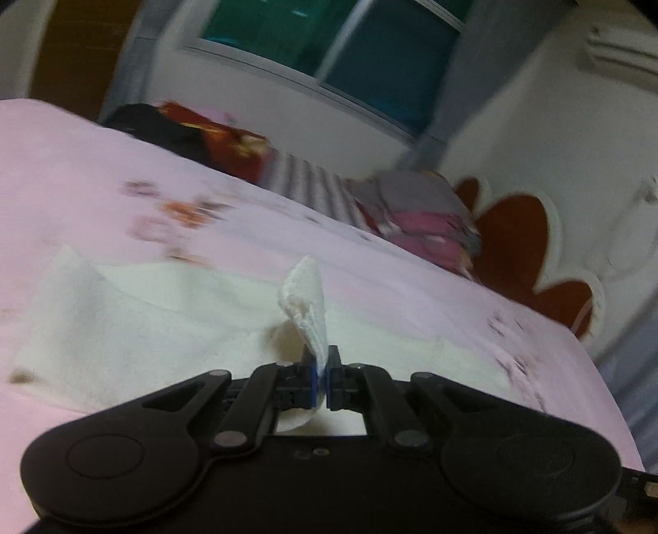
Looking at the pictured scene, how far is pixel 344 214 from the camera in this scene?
53.24 inches

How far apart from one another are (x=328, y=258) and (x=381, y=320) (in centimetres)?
11.5

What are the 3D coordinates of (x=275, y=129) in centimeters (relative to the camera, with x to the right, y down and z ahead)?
(-26.9, -87.2, 160.1)

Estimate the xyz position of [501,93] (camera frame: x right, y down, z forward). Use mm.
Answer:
(1184, -1235, 1474)

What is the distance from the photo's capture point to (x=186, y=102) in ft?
4.621

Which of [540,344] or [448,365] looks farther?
[540,344]

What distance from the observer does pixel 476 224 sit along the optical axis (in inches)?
61.98

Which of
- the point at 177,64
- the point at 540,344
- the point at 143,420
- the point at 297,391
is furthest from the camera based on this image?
the point at 177,64

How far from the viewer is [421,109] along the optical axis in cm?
163.0

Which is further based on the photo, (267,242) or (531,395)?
(531,395)

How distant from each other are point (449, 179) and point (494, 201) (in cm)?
43.3

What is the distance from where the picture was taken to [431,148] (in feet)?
5.545

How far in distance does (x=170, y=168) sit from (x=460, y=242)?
52.61 inches

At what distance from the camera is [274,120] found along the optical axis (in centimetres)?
157.2

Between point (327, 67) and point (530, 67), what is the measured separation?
1.424 metres

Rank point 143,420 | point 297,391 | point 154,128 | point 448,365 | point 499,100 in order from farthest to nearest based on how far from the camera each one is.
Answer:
point 499,100, point 154,128, point 448,365, point 297,391, point 143,420

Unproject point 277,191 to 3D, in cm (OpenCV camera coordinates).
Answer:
(-18.4, -36.6, 121.7)

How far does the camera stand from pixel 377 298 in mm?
408

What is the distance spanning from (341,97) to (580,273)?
1.548 m

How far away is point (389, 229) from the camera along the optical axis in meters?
1.339

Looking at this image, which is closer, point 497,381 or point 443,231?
point 497,381

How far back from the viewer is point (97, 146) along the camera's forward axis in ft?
1.084

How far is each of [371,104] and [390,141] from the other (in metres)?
0.262
